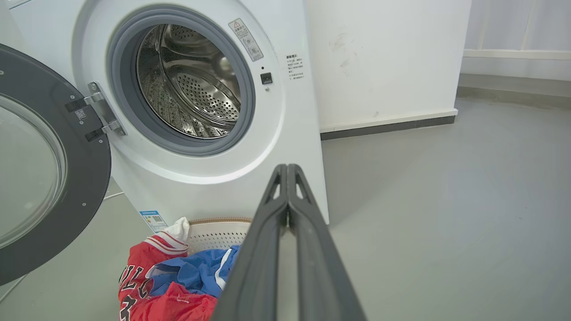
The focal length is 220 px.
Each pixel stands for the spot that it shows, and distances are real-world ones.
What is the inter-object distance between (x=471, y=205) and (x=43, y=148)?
3.626 ft

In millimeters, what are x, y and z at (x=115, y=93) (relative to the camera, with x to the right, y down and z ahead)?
(-399, -154, 518)

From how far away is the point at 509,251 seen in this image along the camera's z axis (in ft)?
1.732

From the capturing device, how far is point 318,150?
0.528m

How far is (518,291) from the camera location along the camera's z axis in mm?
451

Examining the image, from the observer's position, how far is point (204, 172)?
617mm

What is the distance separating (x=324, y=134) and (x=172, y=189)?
781mm

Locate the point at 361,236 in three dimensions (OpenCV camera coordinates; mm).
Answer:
(233, 234, 654)

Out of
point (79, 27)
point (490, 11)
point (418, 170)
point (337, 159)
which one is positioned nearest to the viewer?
point (79, 27)

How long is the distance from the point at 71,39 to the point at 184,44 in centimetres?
40.0

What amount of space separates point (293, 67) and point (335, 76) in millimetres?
652

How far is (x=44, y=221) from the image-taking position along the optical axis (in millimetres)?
442

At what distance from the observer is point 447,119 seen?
3.493 ft

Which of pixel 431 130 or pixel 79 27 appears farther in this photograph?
pixel 431 130

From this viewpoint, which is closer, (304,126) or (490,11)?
(304,126)

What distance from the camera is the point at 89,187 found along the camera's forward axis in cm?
50.9

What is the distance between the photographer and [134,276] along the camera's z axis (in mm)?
481
